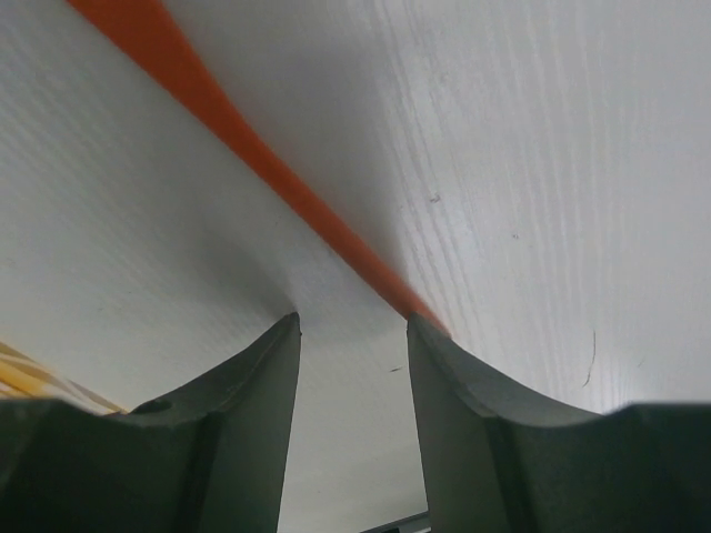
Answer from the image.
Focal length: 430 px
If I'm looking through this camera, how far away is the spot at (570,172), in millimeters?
Approximately 127 mm.

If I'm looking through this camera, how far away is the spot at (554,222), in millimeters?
Approximately 139 mm.

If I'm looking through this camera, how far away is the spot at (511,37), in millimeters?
Approximately 99 mm.

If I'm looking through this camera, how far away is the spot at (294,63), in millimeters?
Approximately 95 mm.

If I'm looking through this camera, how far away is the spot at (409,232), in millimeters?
Approximately 133 mm.

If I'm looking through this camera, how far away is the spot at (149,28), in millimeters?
Approximately 86 mm.

